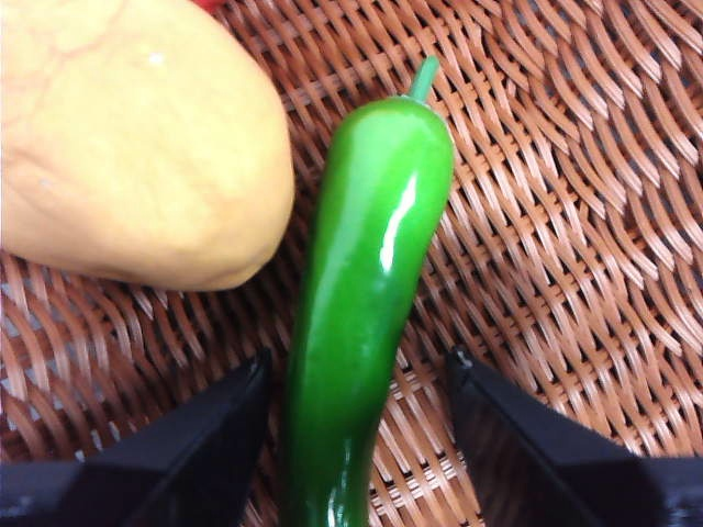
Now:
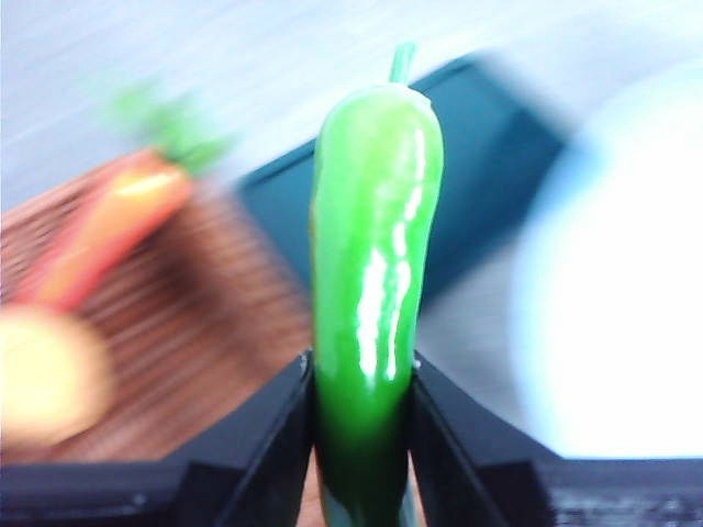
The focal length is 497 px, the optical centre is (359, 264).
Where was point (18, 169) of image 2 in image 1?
out of view
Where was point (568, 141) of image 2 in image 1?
out of view
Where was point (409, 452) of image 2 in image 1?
moved
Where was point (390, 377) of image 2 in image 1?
moved
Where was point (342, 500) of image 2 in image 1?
moved
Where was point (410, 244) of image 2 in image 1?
moved
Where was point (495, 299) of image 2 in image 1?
out of view
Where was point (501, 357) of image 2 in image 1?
out of view
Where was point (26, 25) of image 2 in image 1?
out of view
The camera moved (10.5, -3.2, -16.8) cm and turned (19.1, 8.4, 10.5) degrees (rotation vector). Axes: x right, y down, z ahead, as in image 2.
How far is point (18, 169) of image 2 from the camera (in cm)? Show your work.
Match in image 1: out of view, so can't triangulate
Depth by eye ≈ 38.0 cm
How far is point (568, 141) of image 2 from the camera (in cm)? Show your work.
Match in image 1: out of view, so can't triangulate
Depth by eye ≈ 42.9 cm
